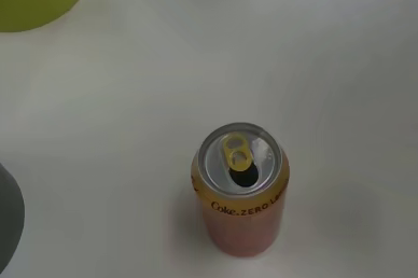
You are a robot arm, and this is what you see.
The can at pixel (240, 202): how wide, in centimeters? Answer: I'd estimate 5.9 centimeters.
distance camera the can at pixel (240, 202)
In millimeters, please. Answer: Roughly 263 millimeters.
